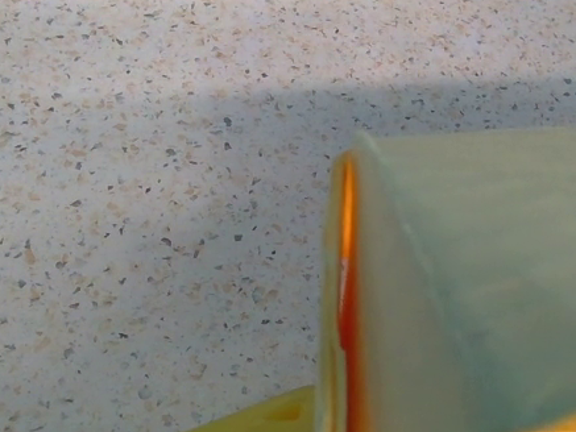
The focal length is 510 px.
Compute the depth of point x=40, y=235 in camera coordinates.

Somewhere near 7.4 in.

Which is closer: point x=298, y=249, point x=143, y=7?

It's point x=298, y=249.

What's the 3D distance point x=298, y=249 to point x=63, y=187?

Just about 3.5 in.

